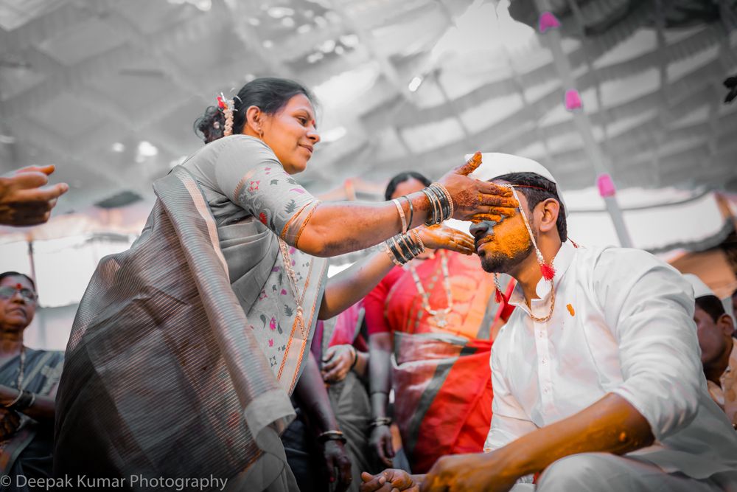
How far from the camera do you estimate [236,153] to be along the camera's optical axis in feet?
5.77

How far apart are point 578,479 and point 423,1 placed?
211 inches

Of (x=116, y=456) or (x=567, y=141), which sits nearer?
(x=116, y=456)

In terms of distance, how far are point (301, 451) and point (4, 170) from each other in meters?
4.21

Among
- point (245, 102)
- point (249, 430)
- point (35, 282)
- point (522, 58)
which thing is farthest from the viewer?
point (522, 58)

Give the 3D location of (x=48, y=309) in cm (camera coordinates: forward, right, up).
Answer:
(423, -255, -50)

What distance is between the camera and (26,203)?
173 centimetres

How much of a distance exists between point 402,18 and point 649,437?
542cm

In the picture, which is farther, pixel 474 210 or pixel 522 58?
pixel 522 58

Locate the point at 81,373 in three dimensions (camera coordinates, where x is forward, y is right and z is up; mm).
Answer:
(1597, -862, -383)

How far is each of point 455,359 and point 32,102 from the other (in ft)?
15.7

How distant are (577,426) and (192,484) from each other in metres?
1.02

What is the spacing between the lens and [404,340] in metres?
2.71

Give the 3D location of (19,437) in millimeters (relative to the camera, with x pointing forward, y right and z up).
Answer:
(2615, -1716, -942)

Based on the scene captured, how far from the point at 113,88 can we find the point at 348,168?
8.89 ft

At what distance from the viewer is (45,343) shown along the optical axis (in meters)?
4.11

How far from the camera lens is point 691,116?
19.8 feet

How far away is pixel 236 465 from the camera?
1452mm

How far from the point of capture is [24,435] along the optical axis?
2629 mm

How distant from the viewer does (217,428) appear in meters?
1.51

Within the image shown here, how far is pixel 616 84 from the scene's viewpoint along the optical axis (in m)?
5.98

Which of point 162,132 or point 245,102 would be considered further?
point 162,132

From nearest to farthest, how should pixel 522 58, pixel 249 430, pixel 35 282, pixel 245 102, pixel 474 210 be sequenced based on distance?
pixel 249 430
pixel 474 210
pixel 245 102
pixel 35 282
pixel 522 58
